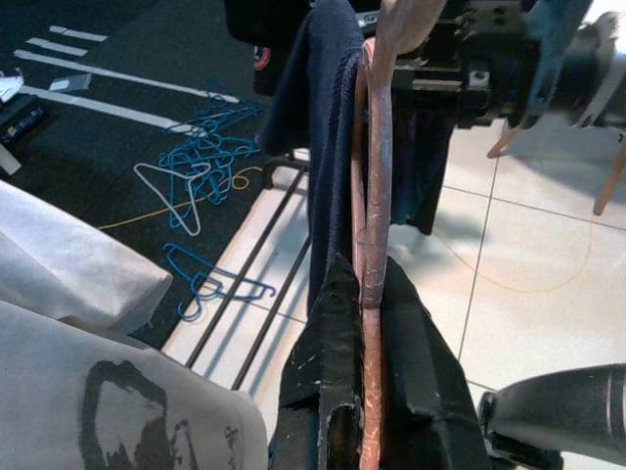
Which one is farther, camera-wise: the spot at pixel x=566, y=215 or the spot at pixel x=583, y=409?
the spot at pixel x=566, y=215
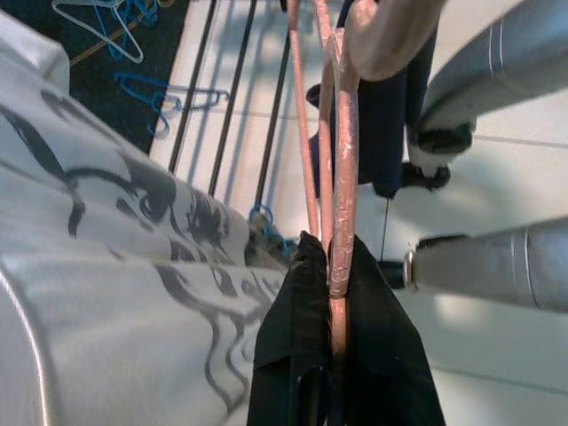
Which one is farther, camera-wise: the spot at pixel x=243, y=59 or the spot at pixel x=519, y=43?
the spot at pixel x=243, y=59
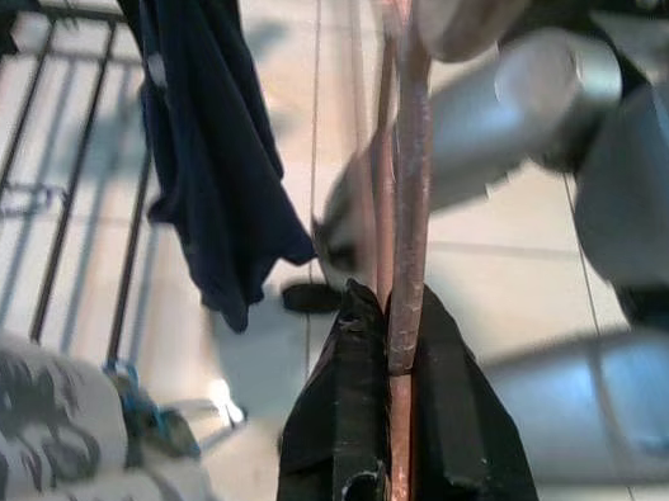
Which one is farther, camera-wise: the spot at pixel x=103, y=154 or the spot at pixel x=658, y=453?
the spot at pixel x=103, y=154
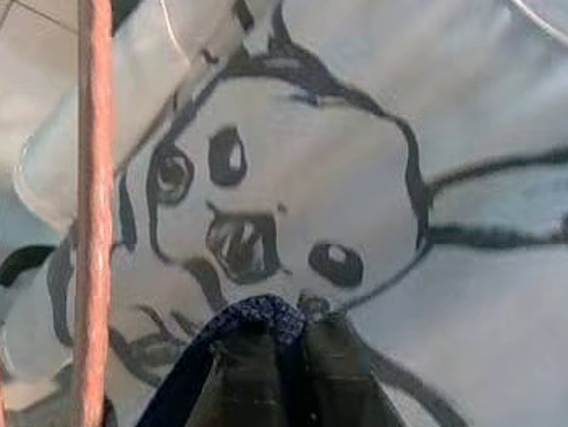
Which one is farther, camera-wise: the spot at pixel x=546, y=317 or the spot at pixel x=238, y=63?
the spot at pixel x=238, y=63
